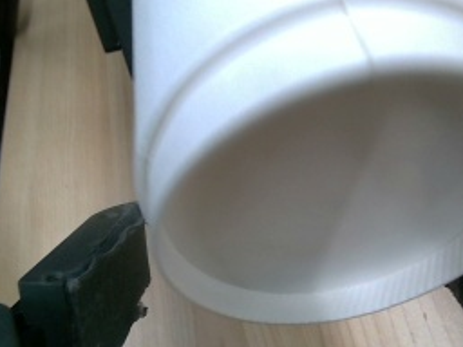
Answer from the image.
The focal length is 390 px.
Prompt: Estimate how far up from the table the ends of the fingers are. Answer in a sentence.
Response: To bring its tips level with the table, the hand must descend 87 mm.

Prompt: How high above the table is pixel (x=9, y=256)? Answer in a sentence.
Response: Relative to the table, the height of pixel (x=9, y=256) is 0 mm.

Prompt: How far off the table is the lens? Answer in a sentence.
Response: The lens's height over the table is 191 mm.

